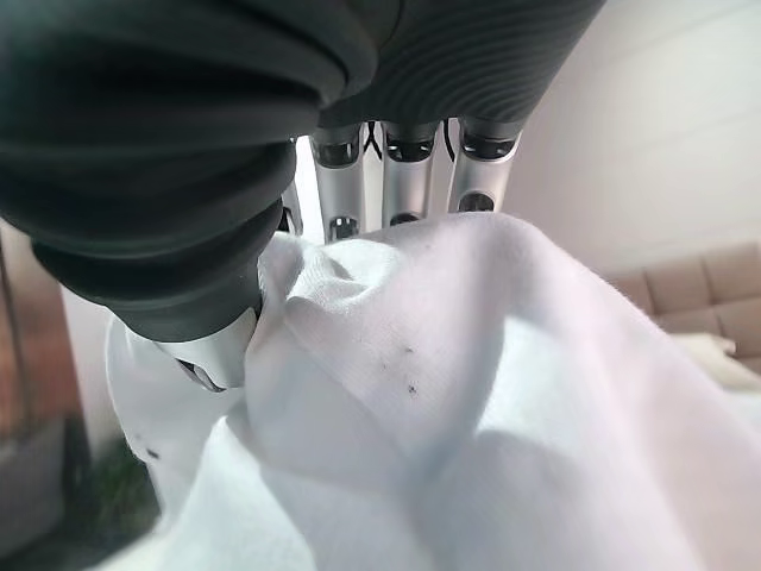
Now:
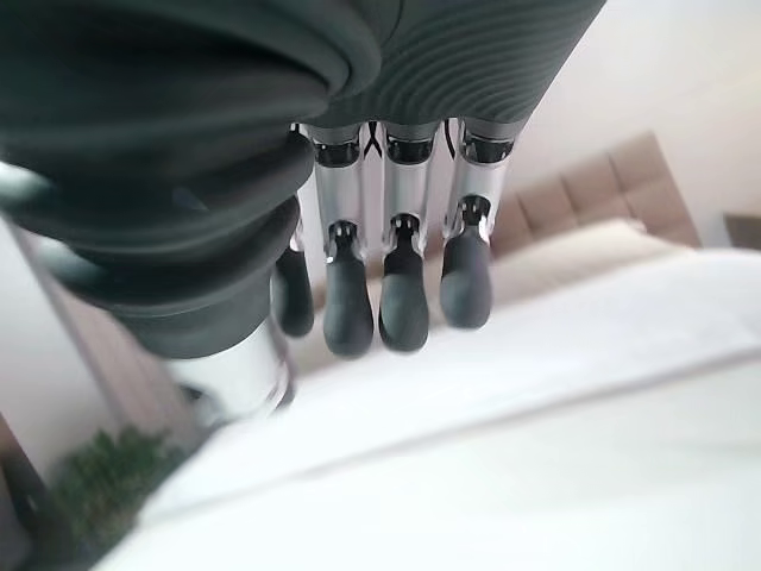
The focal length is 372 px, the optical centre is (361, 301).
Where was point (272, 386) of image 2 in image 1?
moved
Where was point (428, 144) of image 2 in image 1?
on the gripper
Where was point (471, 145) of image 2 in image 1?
on the gripper
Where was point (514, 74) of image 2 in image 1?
on the gripper
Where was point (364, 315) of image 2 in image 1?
moved
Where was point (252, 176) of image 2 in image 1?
on the gripper
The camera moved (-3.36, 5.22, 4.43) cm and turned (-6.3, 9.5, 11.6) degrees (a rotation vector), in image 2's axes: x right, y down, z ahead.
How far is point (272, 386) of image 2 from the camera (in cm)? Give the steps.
In image 1: it moved, so can't triangulate
Depth ≈ 12.9 cm
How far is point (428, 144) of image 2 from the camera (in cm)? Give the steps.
In image 1: it moves with the camera, so can't triangulate
Depth ≈ 12.0 cm
